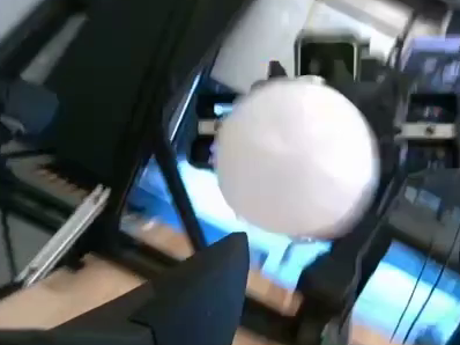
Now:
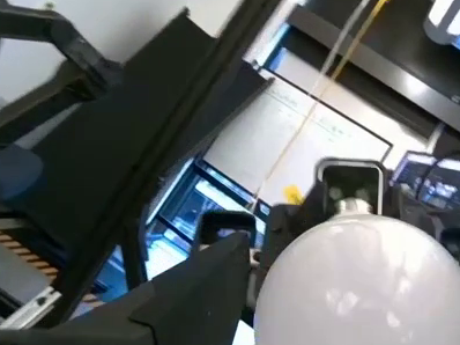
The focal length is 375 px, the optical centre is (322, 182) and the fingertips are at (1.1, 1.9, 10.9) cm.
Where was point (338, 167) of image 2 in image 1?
[315, 44]
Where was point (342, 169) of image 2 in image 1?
[322, 47]
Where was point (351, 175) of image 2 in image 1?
[332, 52]
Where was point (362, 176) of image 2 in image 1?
[341, 53]
